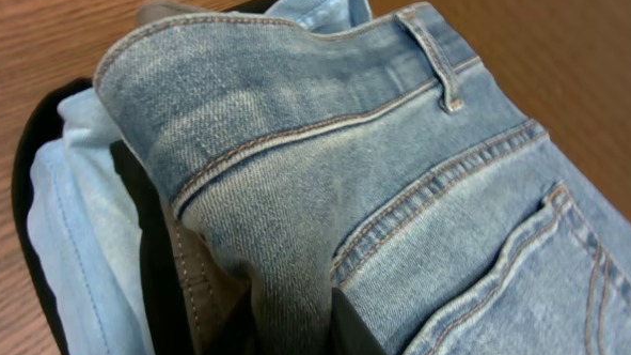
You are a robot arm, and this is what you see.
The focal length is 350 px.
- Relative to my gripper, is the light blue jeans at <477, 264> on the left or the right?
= right
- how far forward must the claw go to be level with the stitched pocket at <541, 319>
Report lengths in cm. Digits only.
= 2.6
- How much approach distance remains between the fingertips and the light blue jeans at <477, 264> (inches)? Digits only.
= 1.2
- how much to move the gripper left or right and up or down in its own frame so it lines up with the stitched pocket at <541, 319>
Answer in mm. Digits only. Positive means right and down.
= 95, 32
